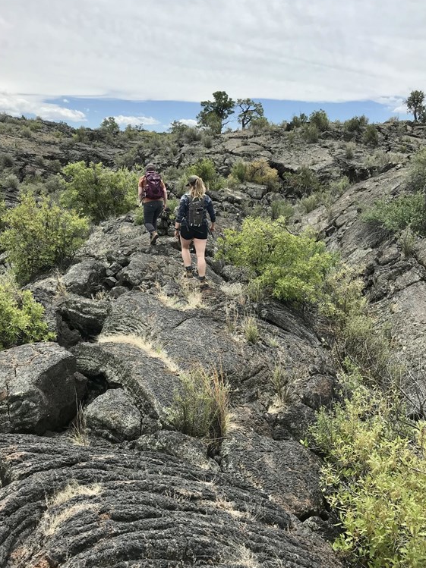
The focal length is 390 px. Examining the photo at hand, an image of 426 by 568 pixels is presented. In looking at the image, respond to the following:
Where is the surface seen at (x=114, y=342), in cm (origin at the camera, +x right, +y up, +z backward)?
(-144, -85, -571)

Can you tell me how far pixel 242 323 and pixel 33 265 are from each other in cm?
591

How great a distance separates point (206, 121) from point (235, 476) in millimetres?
40859

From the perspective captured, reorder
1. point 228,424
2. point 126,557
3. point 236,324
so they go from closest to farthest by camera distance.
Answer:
1. point 126,557
2. point 228,424
3. point 236,324

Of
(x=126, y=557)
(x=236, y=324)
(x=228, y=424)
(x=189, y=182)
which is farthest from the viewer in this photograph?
(x=189, y=182)

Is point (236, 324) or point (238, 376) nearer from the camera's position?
point (238, 376)

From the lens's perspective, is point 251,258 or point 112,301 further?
point 251,258

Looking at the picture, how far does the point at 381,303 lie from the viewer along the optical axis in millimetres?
9504

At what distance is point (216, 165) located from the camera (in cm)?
2606

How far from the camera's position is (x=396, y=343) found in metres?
8.00

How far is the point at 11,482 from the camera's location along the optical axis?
335cm

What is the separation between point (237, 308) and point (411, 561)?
4517 mm

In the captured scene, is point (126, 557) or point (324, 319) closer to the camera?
point (126, 557)

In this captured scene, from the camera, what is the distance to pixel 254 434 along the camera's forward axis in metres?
4.76

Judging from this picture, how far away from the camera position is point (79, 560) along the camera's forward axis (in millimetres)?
2729

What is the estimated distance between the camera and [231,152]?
28090 millimetres

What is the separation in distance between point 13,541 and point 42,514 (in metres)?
0.25

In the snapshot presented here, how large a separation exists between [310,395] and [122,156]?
35297mm

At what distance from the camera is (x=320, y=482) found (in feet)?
14.3

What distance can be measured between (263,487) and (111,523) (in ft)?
5.66

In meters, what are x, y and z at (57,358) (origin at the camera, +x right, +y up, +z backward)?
(-1.85, -0.88, -4.64)

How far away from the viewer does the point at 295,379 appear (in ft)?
18.9

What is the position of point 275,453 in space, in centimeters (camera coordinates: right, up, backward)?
(71, -194, -457)
